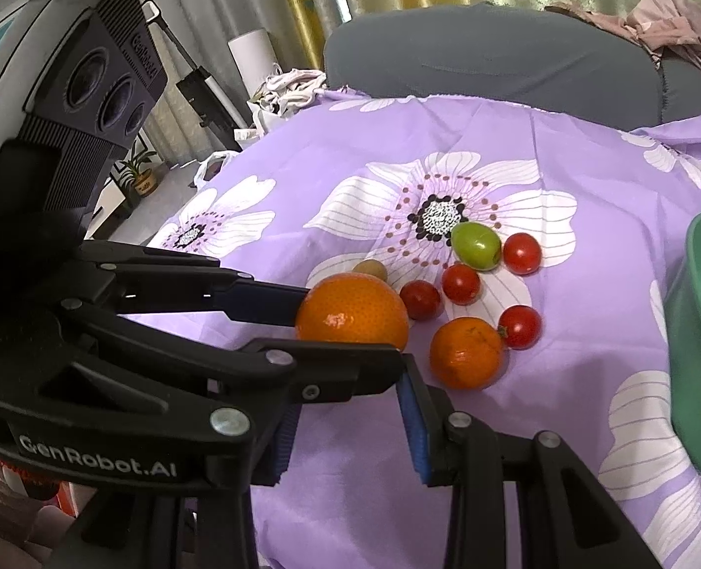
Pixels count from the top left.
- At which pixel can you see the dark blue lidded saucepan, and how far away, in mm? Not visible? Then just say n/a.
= n/a
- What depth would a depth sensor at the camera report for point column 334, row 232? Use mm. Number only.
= 256
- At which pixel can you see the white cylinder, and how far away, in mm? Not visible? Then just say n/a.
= column 252, row 55, 895 mm
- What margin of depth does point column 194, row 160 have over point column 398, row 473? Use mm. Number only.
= 1754
